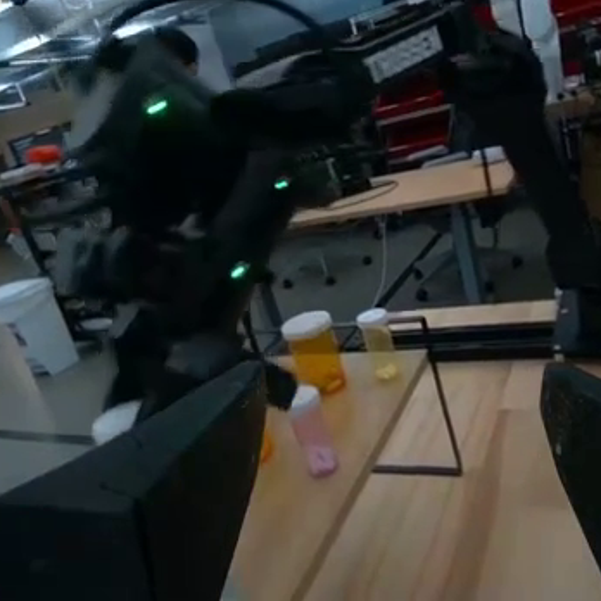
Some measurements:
- Depth of the orange vial at x=309, y=327 from the viewer, in m?
- 0.492 metres
- How long is the orange vial at x=309, y=327 physically, in m?
- 0.077 metres
- Which is the closer of the two, the pink vial at x=316, y=436 or the small yellow vial at x=370, y=318?
- the pink vial
- With the gripper opened to 0.06 metres, will the orange vial at x=309, y=327 fit between the fingers?
- yes
